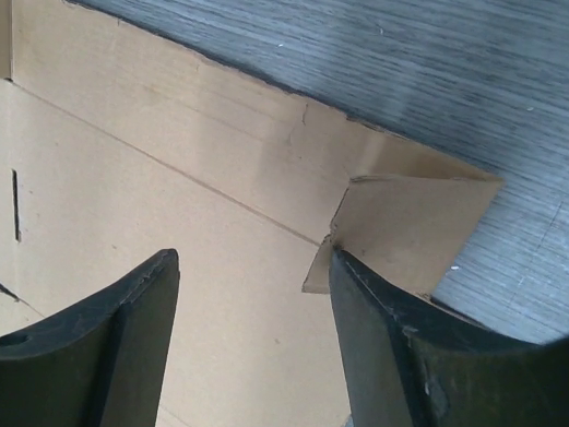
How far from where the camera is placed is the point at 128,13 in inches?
7.56

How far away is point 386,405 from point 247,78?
138 mm

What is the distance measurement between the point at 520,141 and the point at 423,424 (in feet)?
0.370

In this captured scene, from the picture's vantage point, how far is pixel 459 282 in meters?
0.175

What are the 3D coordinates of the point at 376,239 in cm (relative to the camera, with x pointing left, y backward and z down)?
(-3.3, -15.6, 0.9)

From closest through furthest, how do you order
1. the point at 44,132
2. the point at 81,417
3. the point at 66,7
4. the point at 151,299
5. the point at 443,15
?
the point at 81,417 → the point at 151,299 → the point at 443,15 → the point at 66,7 → the point at 44,132

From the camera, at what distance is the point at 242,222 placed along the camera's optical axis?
208mm

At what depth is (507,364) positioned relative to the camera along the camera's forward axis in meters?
0.046

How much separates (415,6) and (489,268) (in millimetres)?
99

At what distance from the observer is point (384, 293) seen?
101mm

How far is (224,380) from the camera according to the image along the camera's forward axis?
0.836 ft

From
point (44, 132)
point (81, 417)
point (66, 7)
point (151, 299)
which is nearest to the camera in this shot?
point (81, 417)

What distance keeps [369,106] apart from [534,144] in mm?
56

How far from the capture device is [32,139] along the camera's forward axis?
0.826 feet

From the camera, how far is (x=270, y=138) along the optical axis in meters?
0.185

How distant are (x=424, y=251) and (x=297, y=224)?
0.056m

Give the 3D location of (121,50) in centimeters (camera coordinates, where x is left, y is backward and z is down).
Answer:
(7.9, -20.0, -7.9)

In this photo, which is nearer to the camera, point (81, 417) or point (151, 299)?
point (81, 417)

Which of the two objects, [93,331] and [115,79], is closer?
[93,331]

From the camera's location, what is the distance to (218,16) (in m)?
0.175

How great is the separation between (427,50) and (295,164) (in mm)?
67

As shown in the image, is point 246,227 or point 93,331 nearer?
point 93,331

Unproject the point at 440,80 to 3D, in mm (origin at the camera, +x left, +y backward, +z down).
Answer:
(-54, -150, -46)
